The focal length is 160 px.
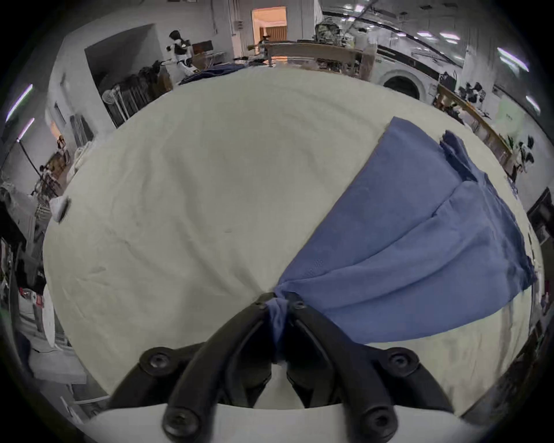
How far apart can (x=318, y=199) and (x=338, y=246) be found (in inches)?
1.91

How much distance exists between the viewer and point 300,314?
0.105m

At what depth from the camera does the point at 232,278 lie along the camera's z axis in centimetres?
11.8

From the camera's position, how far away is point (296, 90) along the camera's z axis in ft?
1.062

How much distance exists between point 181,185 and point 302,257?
5.94 inches

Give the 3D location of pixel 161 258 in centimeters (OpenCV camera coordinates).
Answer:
(-10.5, 3.3, 12.2)

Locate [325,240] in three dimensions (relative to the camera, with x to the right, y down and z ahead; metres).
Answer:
(0.041, 0.016, 0.136)

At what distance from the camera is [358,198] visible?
6.71 inches

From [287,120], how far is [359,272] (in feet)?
0.779

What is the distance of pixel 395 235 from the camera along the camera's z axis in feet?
0.514

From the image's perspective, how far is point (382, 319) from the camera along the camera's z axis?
0.391ft

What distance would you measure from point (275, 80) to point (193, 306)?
23.09 inches

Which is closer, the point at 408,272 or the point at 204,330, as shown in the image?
the point at 204,330

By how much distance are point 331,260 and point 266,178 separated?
4.01 inches

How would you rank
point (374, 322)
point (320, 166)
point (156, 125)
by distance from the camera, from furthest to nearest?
point (156, 125), point (320, 166), point (374, 322)

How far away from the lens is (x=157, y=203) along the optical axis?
5.97 inches

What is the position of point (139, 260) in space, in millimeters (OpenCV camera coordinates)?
(-133, 38, 119)

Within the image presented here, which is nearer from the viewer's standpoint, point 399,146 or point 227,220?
point 227,220

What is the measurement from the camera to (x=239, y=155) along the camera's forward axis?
185 millimetres

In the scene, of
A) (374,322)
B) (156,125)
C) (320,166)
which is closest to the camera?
(374,322)

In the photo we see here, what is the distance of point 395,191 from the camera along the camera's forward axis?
0.184m

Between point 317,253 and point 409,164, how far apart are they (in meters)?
0.202
